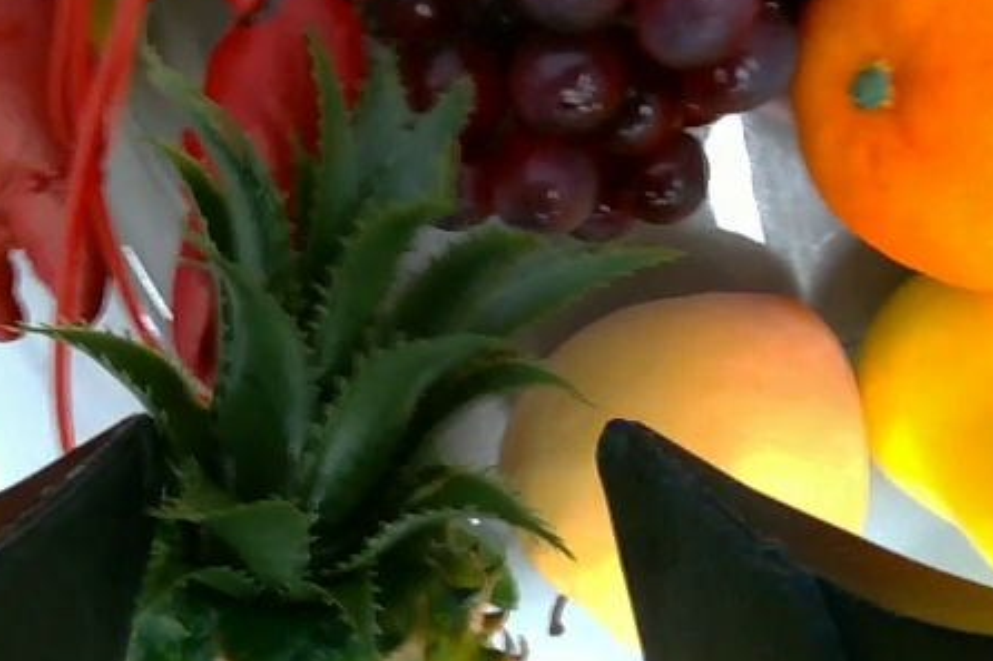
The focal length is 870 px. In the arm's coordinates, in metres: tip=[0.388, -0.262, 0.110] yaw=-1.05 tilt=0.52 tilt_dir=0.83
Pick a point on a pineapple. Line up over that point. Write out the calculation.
Pineapple: at (323, 655)
Going straight down, the gripper lands at: (388, 443)
Gap right in the picture ≈ -0.004 m
Gap up in the picture ≈ -0.021 m
Picture right, in the arm's axes = (cos(yaw), sin(yaw)) = (cos(-1.05), sin(-1.05)) = (0.498, -0.867)
Picture up, in the arm's axes = (-sin(yaw), cos(yaw)) = (0.867, 0.498)
Move = gap right × picture right + gap up × picture up = -0.004 × (0.498, -0.867) + (-0.021) × (0.867, 0.498) = (-0.020, -0.007) m
Goal = tip + move = (0.388, -0.262) + (-0.020, -0.007) = (0.368, -0.269) m
Distance to move = √((-0.020)² + (-0.007)²) = 0.021 m
Lined up already (within 0.02 m)? 0.021 ≥ 0.02, so no
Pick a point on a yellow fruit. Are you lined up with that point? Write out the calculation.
Yellow fruit: at (740, 377)
Going straight down, the gripper lands at: (388, 443)
Gap right in the picture ≈ 0.063 m
Gap up in the picture ≈ 0.005 m
Picture right, in the arm's axes = (cos(yaw), sin(yaw)) = (cos(-1.05), sin(-1.05)) = (0.498, -0.867)
Picture up, in the arm's axes = (-sin(yaw), cos(yaw)) = (0.867, 0.498)
Move = gap right × picture right + gap up × picture up = 0.063 × (0.498, -0.867) + 0.005 × (0.867, 0.498) = (0.036, -0.052) m
Goal = tip + move = (0.388, -0.262) + (0.036, -0.052) = (0.424, -0.314) m
Distance to move = √(0.036² + (-0.052)²) = 0.063 m
Lined up (within 0.02 m)? 0.063 ≥ 0.02, so no
